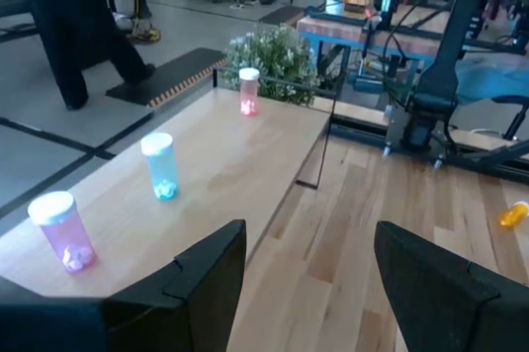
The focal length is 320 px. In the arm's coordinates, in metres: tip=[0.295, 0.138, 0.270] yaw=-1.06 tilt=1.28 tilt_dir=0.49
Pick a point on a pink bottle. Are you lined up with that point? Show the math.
Pink bottle: pixel (53, 214)
Going straight down, the gripper lands: below the image
Gap right in the image ≈ -0.159 m
Gap up in the image ≈ 0.078 m
Image right, in the arm's axes = (cos(yaw), sin(yaw)) = (cos(-1.06), sin(-1.06)) = (0.489, -0.872)
Image up, in the arm's axes = (-sin(yaw), cos(yaw)) = (0.872, 0.489)
Move = gap right × image right + gap up × image up = -0.159 × (0.489, -0.872) + 0.078 × (0.872, 0.489) = (-0.010, 0.177) m
New position = tip + move = (0.295, 0.138) + (-0.010, 0.177) = (0.285, 0.315) m
Distance to move = √((-0.010)² + 0.177²) = 0.177 m
Lined up (within 0.02 m)? 0.177 ≥ 0.02, so no
